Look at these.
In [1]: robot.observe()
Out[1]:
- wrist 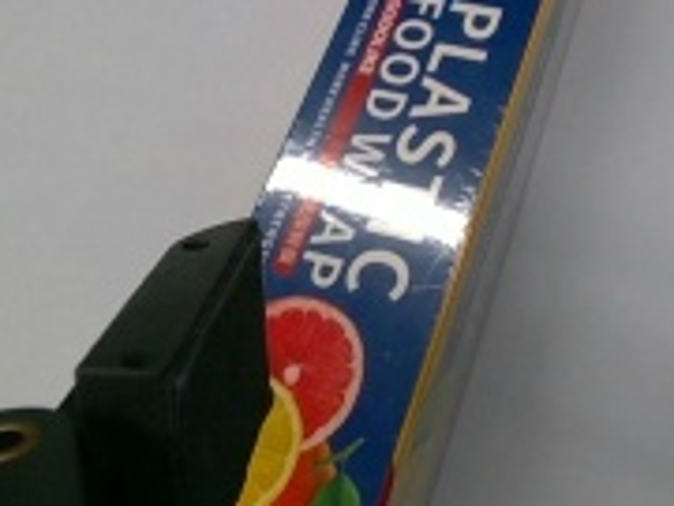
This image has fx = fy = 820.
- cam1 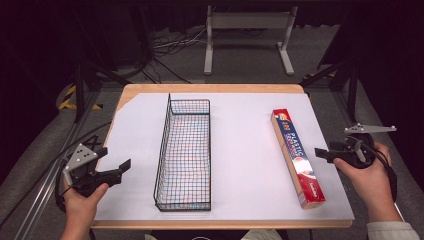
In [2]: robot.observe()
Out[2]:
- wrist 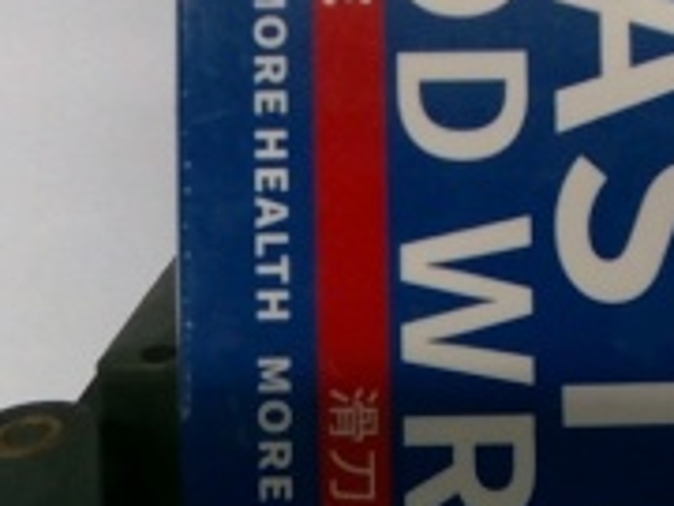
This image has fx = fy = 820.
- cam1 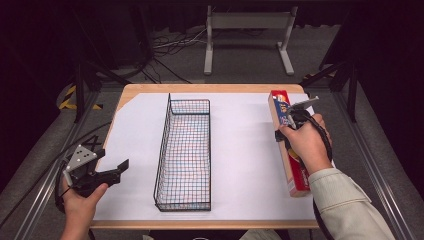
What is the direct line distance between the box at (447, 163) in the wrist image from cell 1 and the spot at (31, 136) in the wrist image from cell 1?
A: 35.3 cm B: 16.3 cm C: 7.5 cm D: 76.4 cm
B
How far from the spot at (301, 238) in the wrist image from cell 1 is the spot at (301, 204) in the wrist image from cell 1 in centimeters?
0.9 cm
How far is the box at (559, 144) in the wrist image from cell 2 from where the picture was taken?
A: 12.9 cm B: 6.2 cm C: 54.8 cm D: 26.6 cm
B
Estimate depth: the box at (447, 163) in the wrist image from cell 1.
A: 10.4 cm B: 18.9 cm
B
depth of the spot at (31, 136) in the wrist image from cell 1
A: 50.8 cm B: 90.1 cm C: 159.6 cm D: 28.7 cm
D
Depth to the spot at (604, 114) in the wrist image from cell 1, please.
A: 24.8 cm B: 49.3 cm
A
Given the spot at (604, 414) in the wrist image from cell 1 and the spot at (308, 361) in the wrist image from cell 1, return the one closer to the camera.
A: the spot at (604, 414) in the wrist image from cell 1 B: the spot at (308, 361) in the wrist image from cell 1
B
